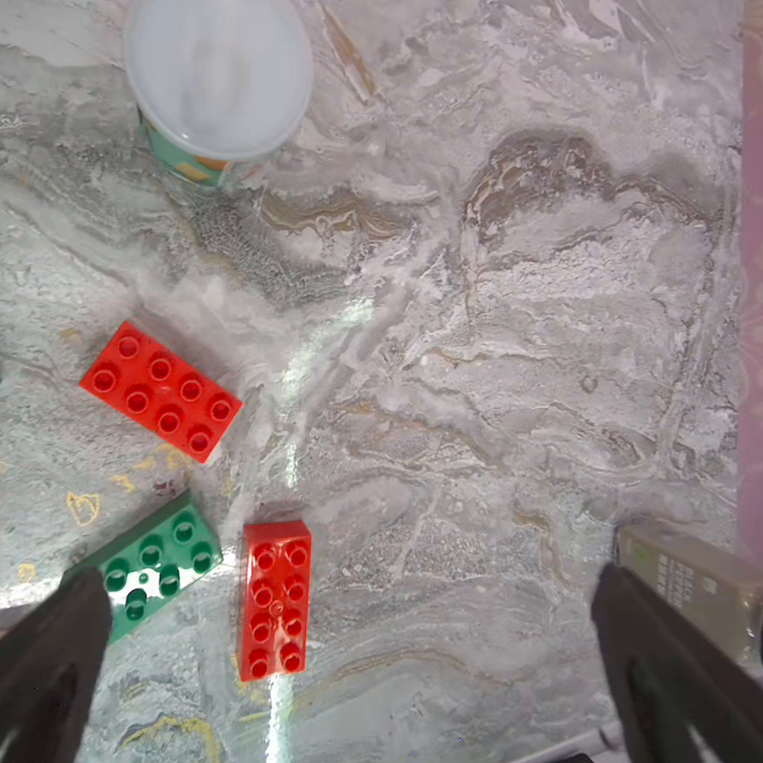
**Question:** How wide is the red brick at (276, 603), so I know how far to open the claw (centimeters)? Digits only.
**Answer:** 3.3

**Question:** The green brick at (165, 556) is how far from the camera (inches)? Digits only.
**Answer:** 9.0

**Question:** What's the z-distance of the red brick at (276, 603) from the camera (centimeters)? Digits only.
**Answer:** 24.5

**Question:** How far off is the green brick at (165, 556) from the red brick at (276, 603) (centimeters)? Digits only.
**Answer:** 5.9

